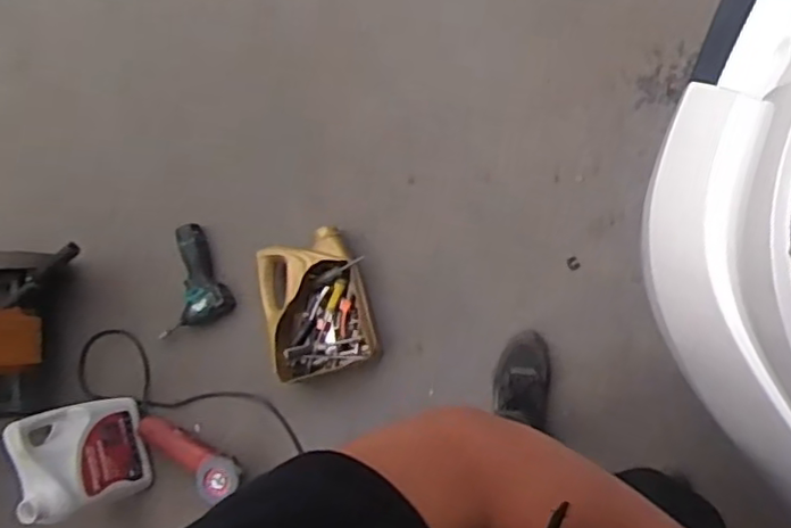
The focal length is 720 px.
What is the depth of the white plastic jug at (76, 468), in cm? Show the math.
Endpoints: (16, 475), (145, 445)
True span: about 26.4 cm
Apparent span = sqrt((145 - 16)^2 + (475 - 445)^2) = 132 px
Distance from the camera = focal length * true span / apparent span = 720 * 26.4 / 132 = 144.0 cm
